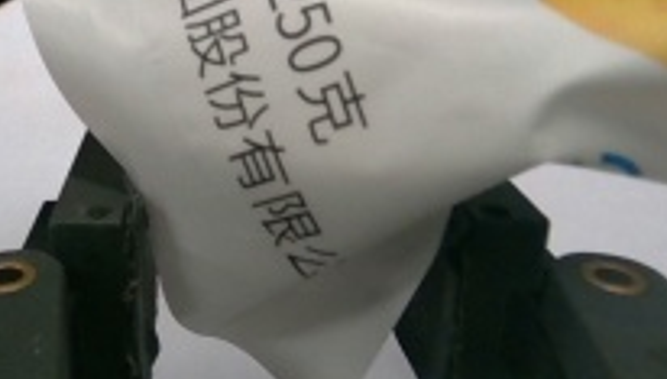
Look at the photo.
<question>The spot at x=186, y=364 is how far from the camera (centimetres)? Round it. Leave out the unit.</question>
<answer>19</answer>
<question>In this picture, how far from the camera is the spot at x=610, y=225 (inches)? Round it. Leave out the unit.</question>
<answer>9</answer>
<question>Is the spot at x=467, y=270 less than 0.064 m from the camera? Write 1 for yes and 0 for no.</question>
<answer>0</answer>
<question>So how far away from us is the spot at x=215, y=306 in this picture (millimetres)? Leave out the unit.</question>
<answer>86</answer>
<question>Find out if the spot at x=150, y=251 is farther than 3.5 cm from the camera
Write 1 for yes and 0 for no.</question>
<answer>1</answer>
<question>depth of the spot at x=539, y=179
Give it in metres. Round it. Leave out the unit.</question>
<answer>0.24</answer>
